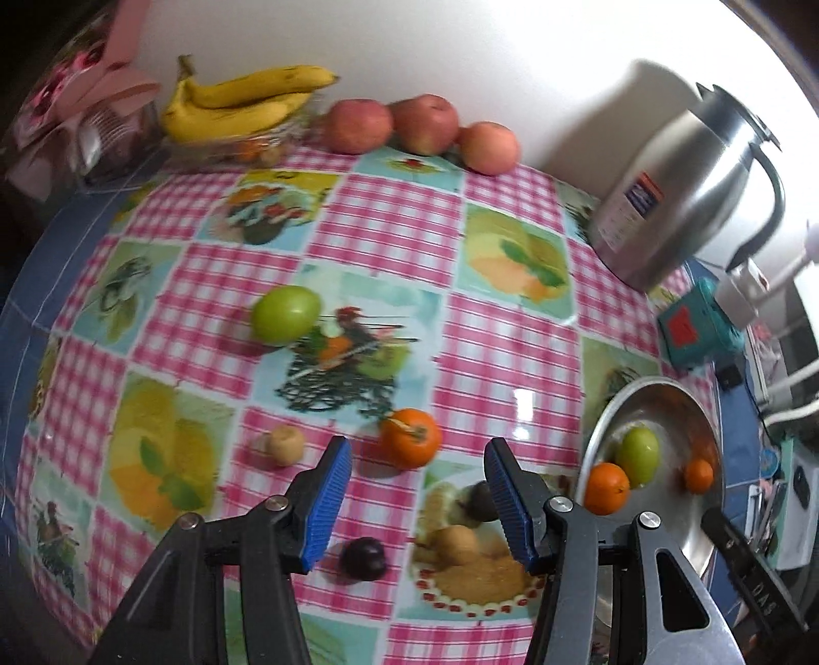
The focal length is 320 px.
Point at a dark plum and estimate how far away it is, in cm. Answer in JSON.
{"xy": [364, 558], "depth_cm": 15.0}
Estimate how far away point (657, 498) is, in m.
0.21
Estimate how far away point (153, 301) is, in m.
0.20
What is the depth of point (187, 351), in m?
0.19
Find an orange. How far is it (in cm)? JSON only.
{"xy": [411, 438], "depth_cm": 17.1}
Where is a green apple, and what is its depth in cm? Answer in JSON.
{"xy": [285, 320], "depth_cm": 18.5}
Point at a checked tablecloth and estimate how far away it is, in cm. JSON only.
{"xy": [389, 215], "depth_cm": 26.6}
